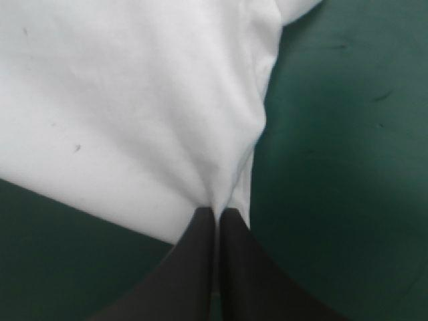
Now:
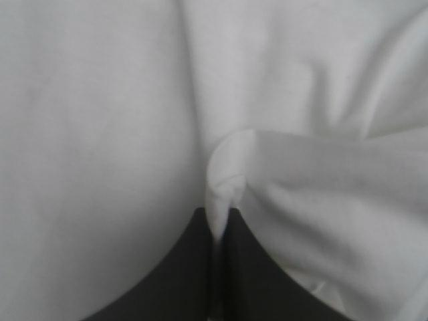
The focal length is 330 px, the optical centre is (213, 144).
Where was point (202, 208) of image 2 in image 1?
on the gripper
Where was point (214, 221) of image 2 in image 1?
on the gripper
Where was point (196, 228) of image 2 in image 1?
on the gripper
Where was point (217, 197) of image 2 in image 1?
moved
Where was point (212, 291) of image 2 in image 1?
on the gripper
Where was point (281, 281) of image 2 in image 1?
on the gripper
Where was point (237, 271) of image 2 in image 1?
on the gripper
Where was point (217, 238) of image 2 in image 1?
on the gripper
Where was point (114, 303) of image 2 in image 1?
on the gripper
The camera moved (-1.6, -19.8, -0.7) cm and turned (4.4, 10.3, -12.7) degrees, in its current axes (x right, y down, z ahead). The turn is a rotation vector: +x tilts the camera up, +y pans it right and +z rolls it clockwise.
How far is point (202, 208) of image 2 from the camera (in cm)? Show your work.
Same point in image 1: it moves with the camera, so can't triangulate
Depth by eye ≈ 11.8 cm
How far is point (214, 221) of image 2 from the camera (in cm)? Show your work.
Same point in image 1: it moves with the camera, so can't triangulate
Depth by eye ≈ 10.7 cm
